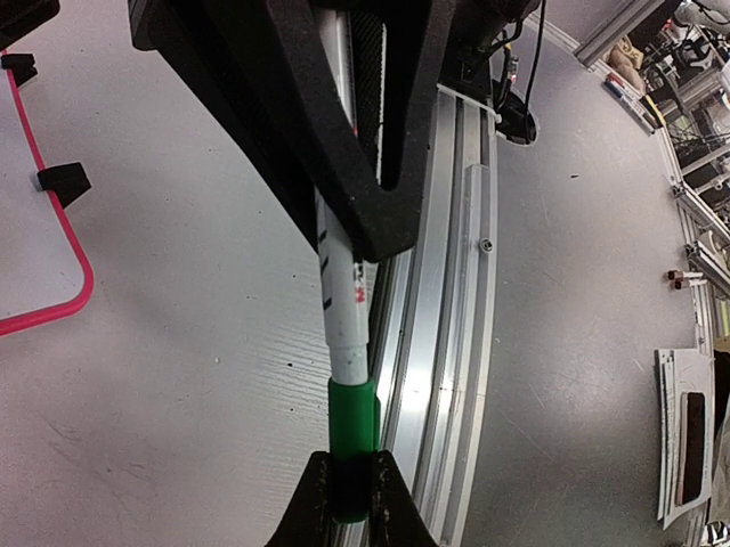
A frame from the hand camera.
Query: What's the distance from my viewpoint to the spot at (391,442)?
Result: 241 millimeters
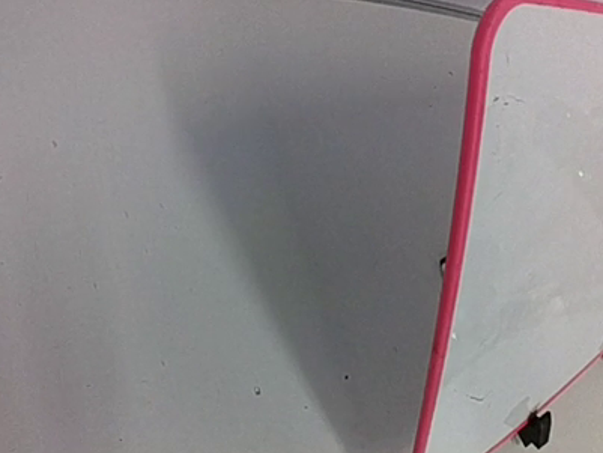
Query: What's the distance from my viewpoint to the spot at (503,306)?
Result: 239 millimeters
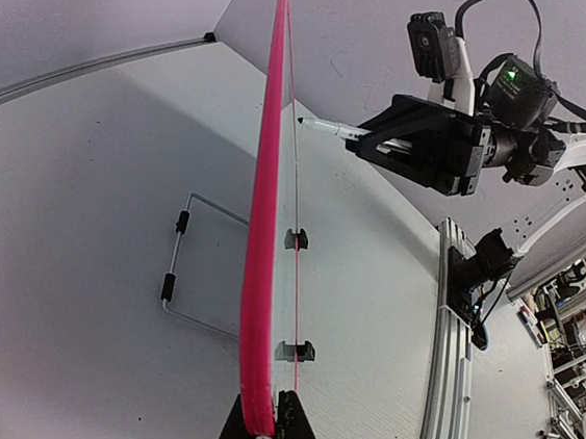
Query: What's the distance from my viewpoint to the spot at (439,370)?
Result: 492 millimeters
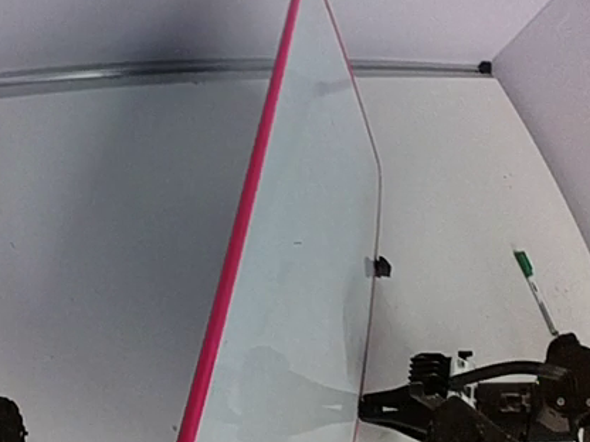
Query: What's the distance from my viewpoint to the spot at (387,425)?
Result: 436 millimeters
